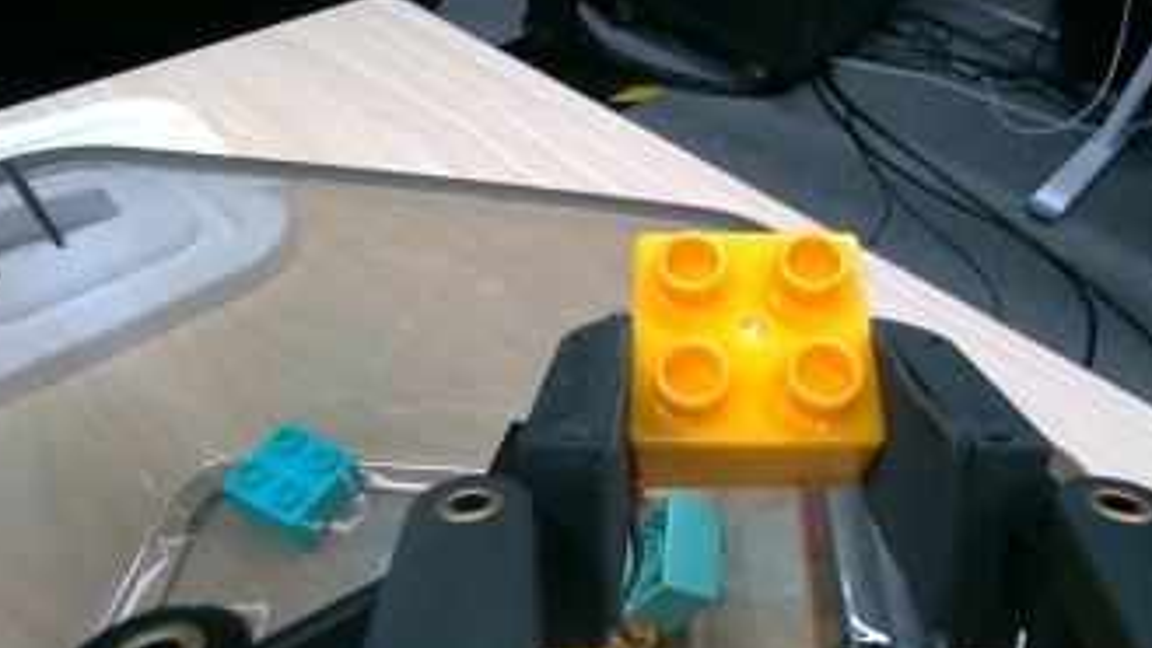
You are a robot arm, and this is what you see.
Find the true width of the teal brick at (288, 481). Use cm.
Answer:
Somewhere near 3.6 cm.
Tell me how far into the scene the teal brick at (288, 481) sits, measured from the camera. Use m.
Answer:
0.264 m from the camera.
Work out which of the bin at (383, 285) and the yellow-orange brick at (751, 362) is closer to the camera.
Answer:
The yellow-orange brick is in front.
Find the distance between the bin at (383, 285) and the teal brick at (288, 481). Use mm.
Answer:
Around 81 mm.
